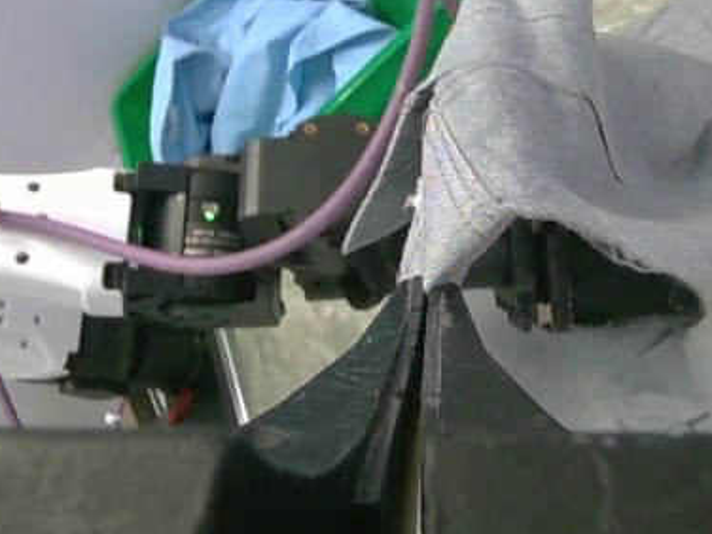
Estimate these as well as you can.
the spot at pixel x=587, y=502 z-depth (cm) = 3.1
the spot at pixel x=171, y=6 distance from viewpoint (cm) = 74.3
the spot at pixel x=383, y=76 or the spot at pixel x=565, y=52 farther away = spot at pixel x=383, y=76
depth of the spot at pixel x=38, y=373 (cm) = 57.1
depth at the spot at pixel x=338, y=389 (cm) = 9.1
